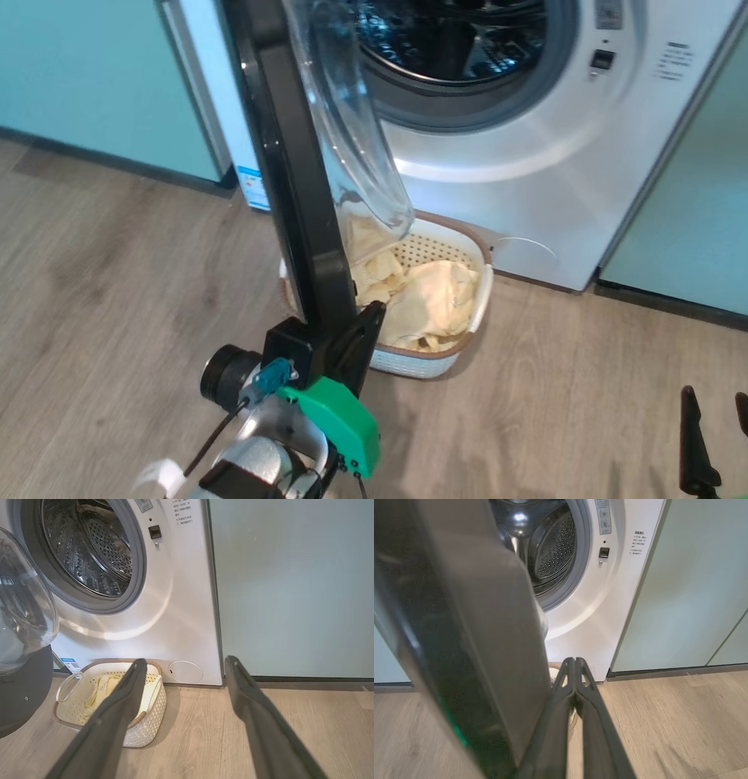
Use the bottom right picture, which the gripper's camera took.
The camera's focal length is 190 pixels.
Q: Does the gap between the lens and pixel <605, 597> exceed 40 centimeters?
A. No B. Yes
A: B.
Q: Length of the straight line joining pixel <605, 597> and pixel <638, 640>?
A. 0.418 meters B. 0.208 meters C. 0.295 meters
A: B.
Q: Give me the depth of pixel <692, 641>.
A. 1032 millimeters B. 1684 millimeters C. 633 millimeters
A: C.
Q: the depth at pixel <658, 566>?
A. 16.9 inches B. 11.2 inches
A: A.
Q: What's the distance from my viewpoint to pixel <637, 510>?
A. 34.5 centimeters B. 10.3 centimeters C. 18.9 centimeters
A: A.
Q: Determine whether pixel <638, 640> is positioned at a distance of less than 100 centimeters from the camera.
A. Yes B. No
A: A.
